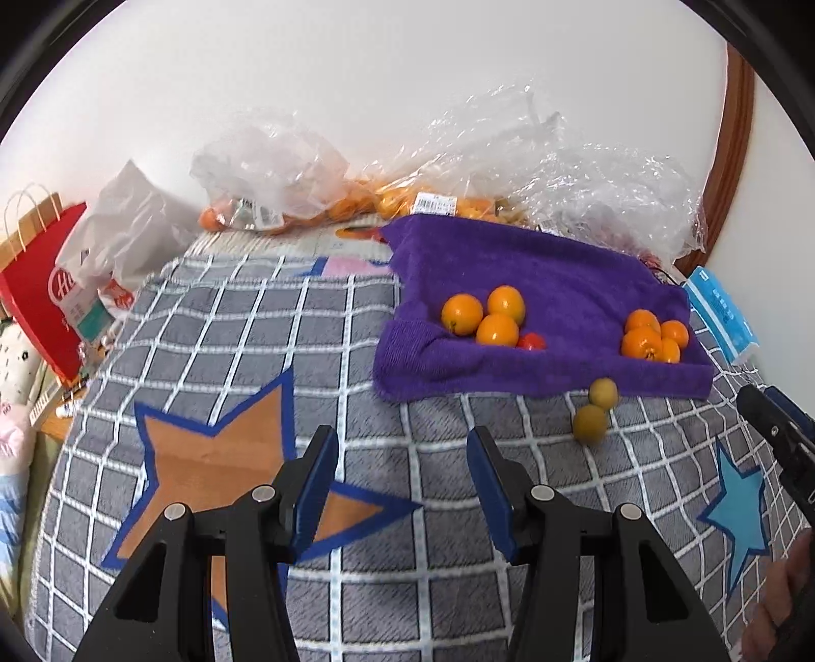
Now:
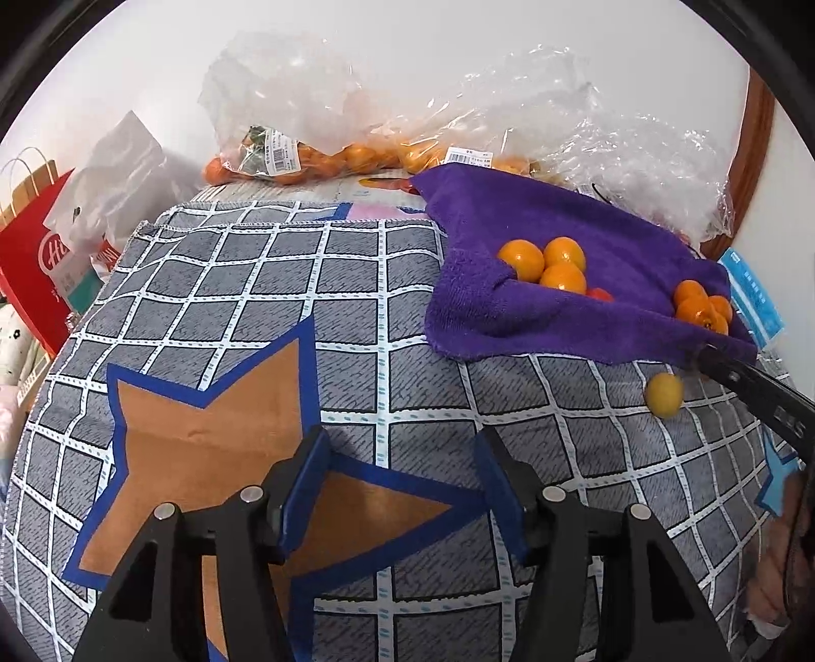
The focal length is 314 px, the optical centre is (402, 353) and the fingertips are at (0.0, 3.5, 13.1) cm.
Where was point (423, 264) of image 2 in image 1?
[379, 321]
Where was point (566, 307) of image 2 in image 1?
[487, 359]
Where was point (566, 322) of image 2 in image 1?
[490, 369]
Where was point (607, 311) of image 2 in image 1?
[527, 360]
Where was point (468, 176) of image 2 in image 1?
[428, 229]
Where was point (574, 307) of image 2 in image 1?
[494, 360]
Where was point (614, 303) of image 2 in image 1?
[537, 351]
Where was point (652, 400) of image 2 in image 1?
[578, 428]
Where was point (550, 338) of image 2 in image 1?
[482, 380]
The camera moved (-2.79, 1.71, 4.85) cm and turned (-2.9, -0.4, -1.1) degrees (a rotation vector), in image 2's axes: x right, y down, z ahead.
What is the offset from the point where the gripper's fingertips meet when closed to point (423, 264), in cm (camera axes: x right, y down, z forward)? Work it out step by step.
In image 1: (379, 321)
Lens distortion: small
Corrected for the turn = (379, 321) rotated by (2.9, 0.4, 1.1) degrees = (382, 304)
Disparity in x = 382 − 423 = -41 px
Pixels from centre = 382 − 402 = -20 px
Depth = (focal length × move right − pixels from centre × move ahead) / disparity = (314 × (-2.79) − (-20) × 4.85) / (-41) = (-876.06 − (-97)) / (-41) = -779.06 / (-41) = 19.0 cm
Right of the camera ≈ 1.3 cm
Down from the camera ≈ -5.6 cm
From the fingertips = (right, down, depth) − fingertips = (1.3, -5.6, 19.0) − (0.0, 3.5, 13.1) = (1.3, -9.1, 5.9) cm
Between the fingers? no
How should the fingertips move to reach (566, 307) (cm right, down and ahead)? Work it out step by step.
In image 1: (487, 359)
Lens distortion: too large to triangulate
Estimated depth ≈ 14.2 cm
Right of the camera ≈ 8.2 cm
Down from the camera ≈ -2.3 cm
From the fingertips = (right, down, depth) − fingertips = (8.2, -2.3, 14.2) − (0.0, 3.5, 13.1) = (8.2, -5.8, 1.1) cm
Between the fingers? no
